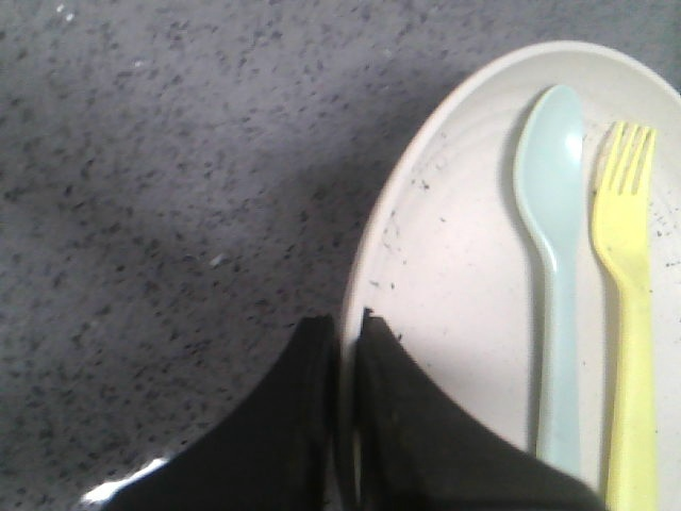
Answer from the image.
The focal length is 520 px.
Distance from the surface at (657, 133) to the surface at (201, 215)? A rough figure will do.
17 cm
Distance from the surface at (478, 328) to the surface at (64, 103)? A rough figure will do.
14 cm
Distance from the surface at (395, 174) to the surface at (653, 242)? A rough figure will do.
14 cm
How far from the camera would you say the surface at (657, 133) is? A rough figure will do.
20 cm
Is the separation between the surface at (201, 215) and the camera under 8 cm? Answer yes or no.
no
